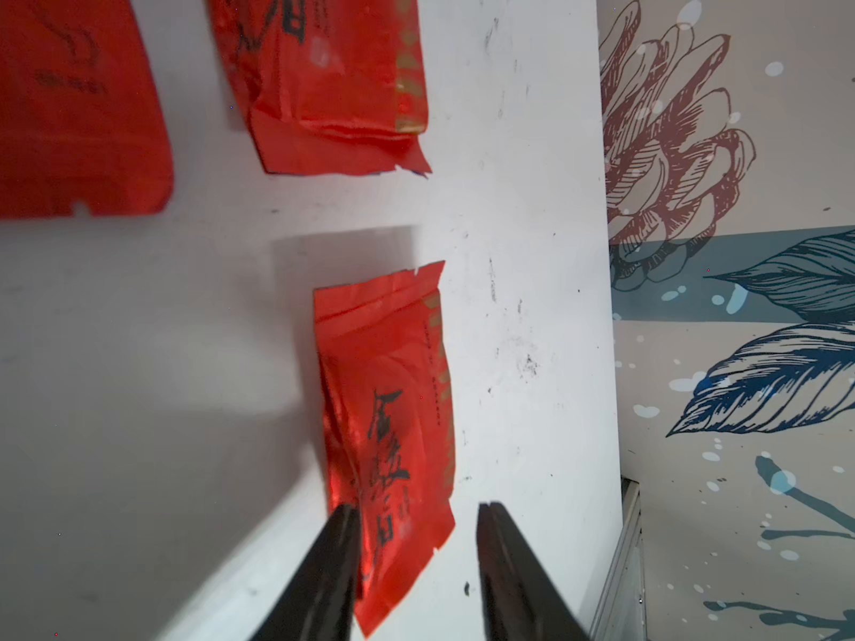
**Question:** How far is the red foil tea bag at pixel [390, 444] displaced vertically from the end effector's aim, in the end effector frame?
**Answer:** For the arm to point straight at the red foil tea bag at pixel [390, 444], its up/down shift in the gripper's own frame is 4 mm up.

**Question:** How far ahead, along the approach direction, is the red foil tea bag at pixel [390, 444] from the gripper fingers?
**Answer:** For the fingertips to be even with the red foil tea bag at pixel [390, 444], the arm must advance 20 mm.

**Question:** Sideways adjustment for the red foil tea bag at pixel [390, 444]?
**Answer:** The off-center distance of the red foil tea bag at pixel [390, 444] from the gripper centerline is 10 mm left.

